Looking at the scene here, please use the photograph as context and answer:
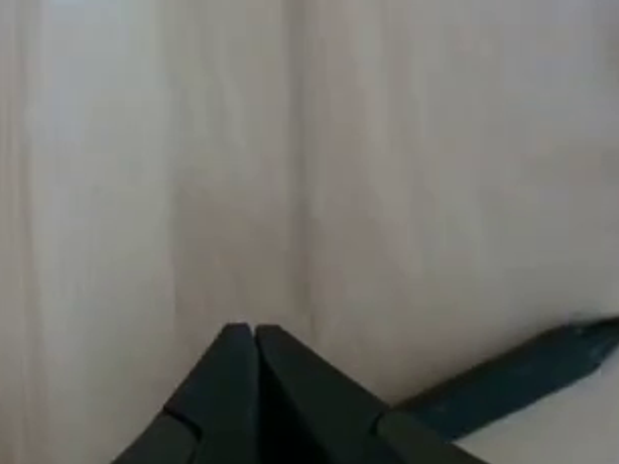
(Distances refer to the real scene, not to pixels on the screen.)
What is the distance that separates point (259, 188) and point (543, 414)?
0.217 ft

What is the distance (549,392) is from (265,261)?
0.056 metres

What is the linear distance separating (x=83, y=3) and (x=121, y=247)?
4.7 centimetres

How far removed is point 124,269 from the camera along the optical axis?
0.371 feet

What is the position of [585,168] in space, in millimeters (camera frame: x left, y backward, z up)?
(-51, -135, 12)

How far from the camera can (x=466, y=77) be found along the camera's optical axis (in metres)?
0.132

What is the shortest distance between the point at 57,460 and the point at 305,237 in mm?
59

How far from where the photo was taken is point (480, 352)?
12.7 centimetres

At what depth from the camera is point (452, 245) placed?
12.7 centimetres

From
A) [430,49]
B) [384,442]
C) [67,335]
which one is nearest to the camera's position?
[384,442]

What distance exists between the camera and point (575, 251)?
0.133 metres

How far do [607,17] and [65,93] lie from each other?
0.351ft

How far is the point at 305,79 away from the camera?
125mm

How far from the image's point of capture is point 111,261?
0.370 feet

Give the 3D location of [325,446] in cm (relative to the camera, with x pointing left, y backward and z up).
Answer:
(-0.1, -6.7, -2.2)

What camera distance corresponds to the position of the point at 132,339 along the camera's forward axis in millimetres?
112

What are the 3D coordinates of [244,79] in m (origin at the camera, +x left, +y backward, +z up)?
(0.012, -0.122, 0.029)

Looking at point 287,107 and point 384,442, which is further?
point 287,107

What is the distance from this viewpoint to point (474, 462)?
0.214 feet

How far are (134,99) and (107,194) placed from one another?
0.018 metres

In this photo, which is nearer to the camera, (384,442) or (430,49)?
(384,442)

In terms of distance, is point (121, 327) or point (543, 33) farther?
point (543, 33)

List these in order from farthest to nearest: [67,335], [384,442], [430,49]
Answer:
[430,49] → [67,335] → [384,442]
